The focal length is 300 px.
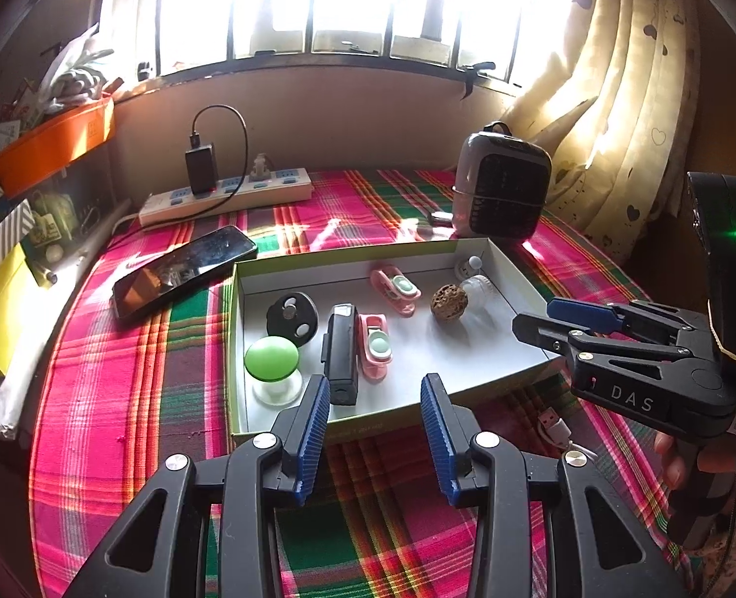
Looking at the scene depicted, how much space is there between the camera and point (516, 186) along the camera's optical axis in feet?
0.967

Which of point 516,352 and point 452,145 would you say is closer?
point 516,352

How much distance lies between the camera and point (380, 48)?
411 millimetres

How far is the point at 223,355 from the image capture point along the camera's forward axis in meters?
0.205

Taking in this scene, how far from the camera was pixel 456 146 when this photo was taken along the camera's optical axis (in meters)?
0.551

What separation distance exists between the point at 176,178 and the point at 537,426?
0.636 metres

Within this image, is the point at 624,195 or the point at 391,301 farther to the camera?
the point at 624,195

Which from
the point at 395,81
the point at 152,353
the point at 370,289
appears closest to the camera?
the point at 152,353

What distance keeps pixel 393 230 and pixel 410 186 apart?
0.169m

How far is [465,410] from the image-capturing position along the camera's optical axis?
9.2cm

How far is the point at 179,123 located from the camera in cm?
39.2

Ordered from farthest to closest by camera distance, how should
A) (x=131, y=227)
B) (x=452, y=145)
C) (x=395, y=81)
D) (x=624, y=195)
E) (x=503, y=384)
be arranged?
(x=624, y=195), (x=452, y=145), (x=395, y=81), (x=131, y=227), (x=503, y=384)

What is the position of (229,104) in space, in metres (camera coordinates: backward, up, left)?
(-0.403, 0.335, 0.240)

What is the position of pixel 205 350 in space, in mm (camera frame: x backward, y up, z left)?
(-206, -39, 125)

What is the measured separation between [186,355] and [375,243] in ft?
0.720

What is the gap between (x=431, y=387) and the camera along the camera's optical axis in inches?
4.21

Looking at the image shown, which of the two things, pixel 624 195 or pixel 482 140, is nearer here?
pixel 482 140

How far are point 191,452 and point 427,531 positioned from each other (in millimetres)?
147

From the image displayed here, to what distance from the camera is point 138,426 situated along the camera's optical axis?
150 millimetres

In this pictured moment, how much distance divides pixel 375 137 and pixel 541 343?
497mm

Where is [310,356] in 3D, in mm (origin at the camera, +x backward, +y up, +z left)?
(-209, -41, 41)

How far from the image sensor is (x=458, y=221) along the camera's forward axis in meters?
0.334

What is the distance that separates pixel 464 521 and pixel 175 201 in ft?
1.514
